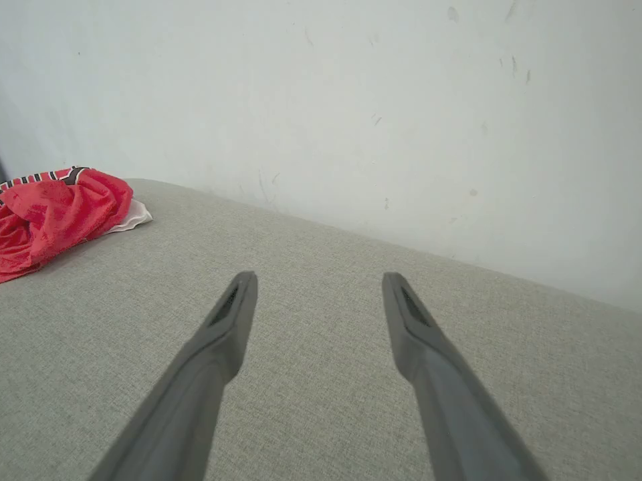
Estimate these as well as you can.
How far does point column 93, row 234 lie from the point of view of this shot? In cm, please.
Approximately 38.5 centimeters
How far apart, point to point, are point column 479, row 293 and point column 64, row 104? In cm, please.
Approximately 111.1 centimeters
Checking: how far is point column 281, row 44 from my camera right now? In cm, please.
Approximately 49.7 centimeters
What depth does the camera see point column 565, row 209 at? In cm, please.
Approximately 40.9 centimeters
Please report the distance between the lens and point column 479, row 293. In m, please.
Approximately 0.329 meters
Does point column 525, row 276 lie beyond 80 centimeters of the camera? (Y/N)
N
